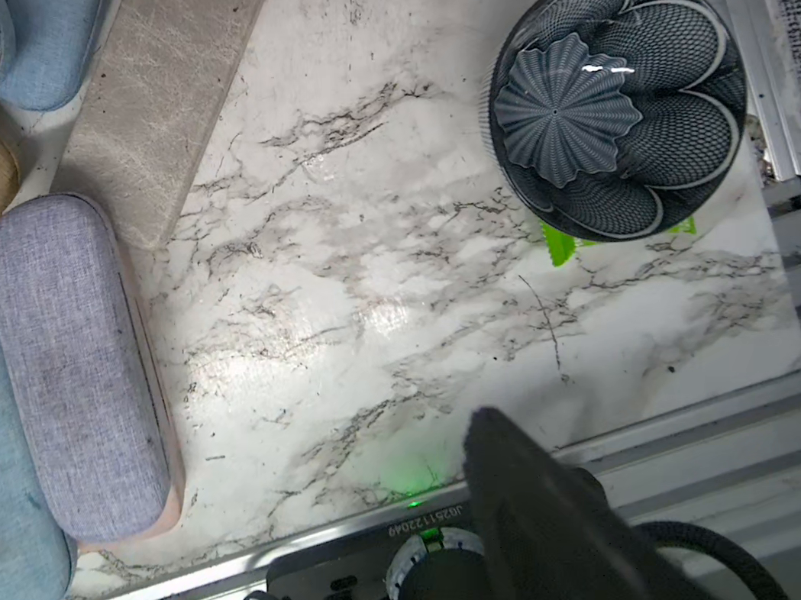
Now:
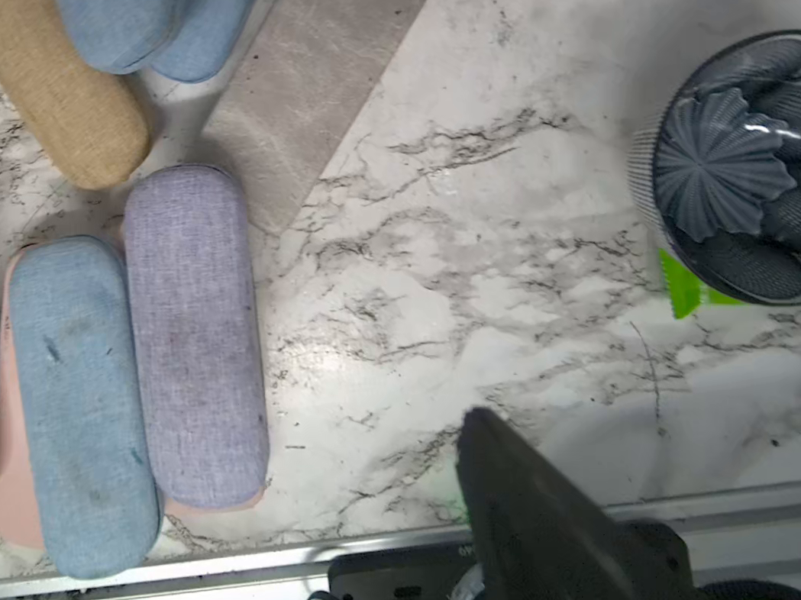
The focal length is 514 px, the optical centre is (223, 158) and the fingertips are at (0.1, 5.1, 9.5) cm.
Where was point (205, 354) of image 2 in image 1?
[80, 386]
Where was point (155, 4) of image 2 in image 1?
out of view
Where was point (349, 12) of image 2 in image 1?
[188, 17]
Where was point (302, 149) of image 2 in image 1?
[163, 160]
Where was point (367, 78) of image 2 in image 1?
[216, 79]
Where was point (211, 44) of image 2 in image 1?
[58, 70]
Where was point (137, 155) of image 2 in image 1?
[4, 191]
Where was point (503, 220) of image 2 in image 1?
[382, 196]
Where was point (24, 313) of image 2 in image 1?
out of view
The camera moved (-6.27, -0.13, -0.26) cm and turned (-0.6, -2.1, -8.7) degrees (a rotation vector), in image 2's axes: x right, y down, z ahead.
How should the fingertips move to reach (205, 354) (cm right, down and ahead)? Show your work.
In image 1: (80, 386)
Lens distortion: small
Corrected for the turn = (80, 386) rotated by (0.6, 2.1, 8.7) degrees = (69, 355)
Parallax in x = 69 - 205 = -136 px
Pixels from centre = 69 - 223 = -154 px
Depth = (focal length * move right - pixels from centre * move ahead) / parallax = (514 * (-6.27) - (-154) * (-0.26)) / (-136) = (-3222.78 - 40.04) / (-136) = -3262.82 / (-136) = 24.0 cm
Right of the camera ~ -0.9 cm
Down from the camera ~ 8.6 cm
From the fingertips = (right, down, depth) - fingertips = (-0.9, 8.6, 24.0) - (0.1, 5.1, 9.5) = (-1.0, 3.5, 14.5) cm
Between the fingers? no
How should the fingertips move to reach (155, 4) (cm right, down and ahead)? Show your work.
In image 1: out of view, so can't triangulate
Depth ~ 23.6 cm
Right of the camera ~ -3.1 cm
Down from the camera ~ -6.6 cm
From the fingertips = (right, down, depth) - fingertips = (-3.1, -6.6, 23.6) - (0.1, 5.1, 9.5) = (-3.2, -11.7, 14.1) cm
Between the fingers? no
